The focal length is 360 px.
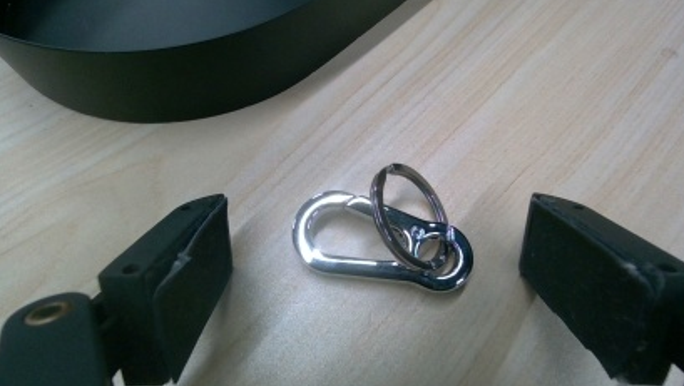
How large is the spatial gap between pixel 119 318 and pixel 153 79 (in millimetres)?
75

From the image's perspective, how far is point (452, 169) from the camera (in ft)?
0.39

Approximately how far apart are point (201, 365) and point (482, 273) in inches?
3.07

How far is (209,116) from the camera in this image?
0.13 metres

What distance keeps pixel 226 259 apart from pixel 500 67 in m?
0.12

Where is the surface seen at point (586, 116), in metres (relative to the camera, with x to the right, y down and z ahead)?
(0.088, -0.028, 0.129)

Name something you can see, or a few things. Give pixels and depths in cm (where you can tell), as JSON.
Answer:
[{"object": "dark key ring", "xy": [410, 211]}, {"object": "silver carabiner clip", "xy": [380, 254], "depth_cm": 10.4}]

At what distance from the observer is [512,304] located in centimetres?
9.8

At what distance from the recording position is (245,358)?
0.09 metres

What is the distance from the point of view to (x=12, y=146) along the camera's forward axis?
0.12m

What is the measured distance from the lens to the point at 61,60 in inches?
4.00

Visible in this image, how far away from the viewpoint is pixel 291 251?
104 millimetres

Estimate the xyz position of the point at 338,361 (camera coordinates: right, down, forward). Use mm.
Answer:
(-1, 42, 91)

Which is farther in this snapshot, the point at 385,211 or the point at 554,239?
the point at 385,211

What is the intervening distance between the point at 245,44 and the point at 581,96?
0.12 metres

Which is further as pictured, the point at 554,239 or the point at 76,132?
the point at 76,132

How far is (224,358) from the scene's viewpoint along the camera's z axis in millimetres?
90

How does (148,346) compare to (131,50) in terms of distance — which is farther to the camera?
(131,50)
